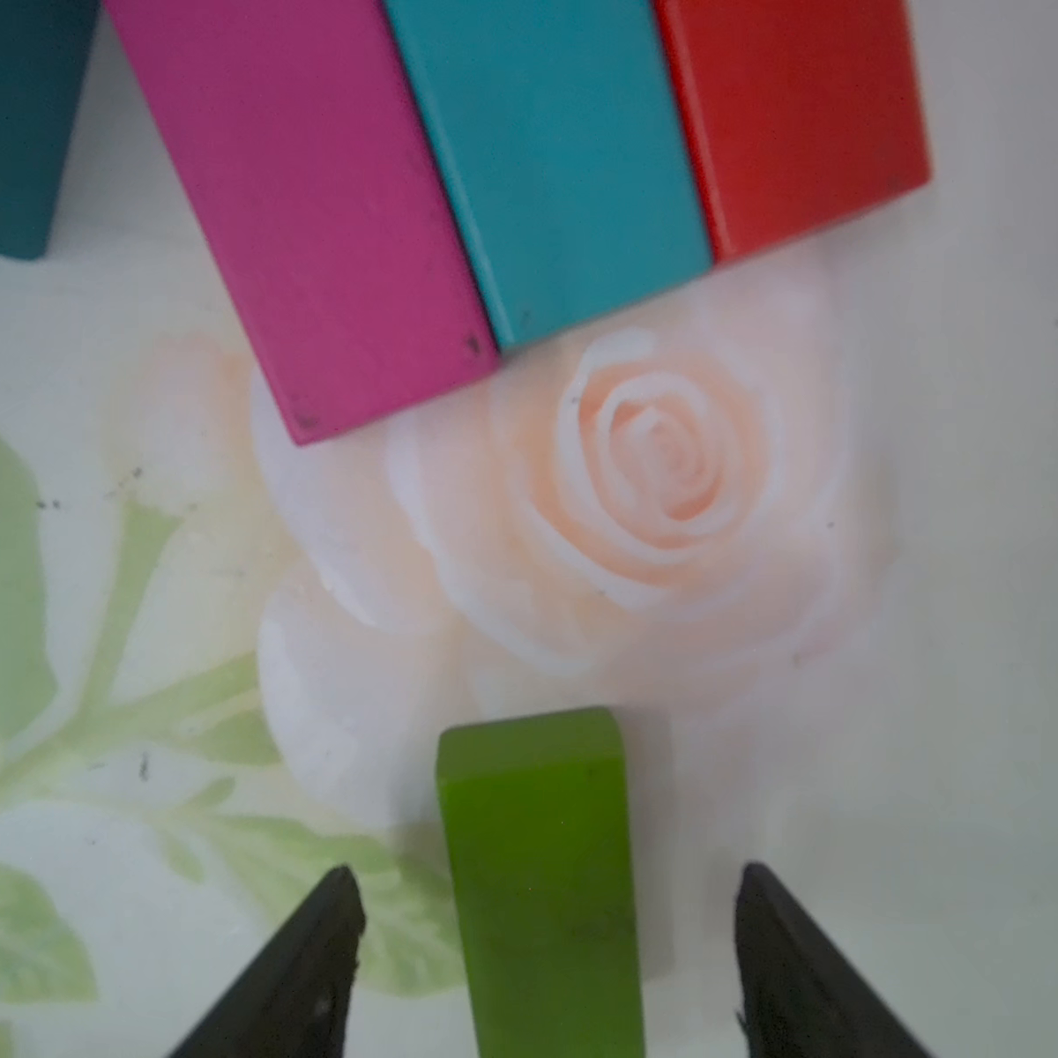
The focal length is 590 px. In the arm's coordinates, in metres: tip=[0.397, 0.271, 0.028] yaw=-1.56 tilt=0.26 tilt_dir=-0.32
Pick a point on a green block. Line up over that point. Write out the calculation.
Green block: pixel (537, 826)
Going straight down, the gripper lands at: (547, 874)
Offset right in the picture ~ -0.002 m
Offset up in the picture ~ 0.009 m
Picture right, in the arm's axes = (cos(yaw), sin(yaw)) = (cos(-1.56), sin(-1.56)) = (0.011, -1.000)
Picture up, in the arm's axes = (-sin(yaw), cos(yaw)) = (1.000, 0.011)
Move = offset right * picture right + offset up * picture up = -0.002 * (0.011, -1.000) + 0.009 * (1.000, 0.011) = (0.009, 0.002) m
Goal = tip + move = (0.397, 0.271) + (0.009, 0.002) = (0.406, 0.273) m
Distance to move = sqrt(0.009**2 + 0.002**2) = 0.009 m
Lined up to begin with (within 0.02 m)? 0.009 < 0.02, so yes
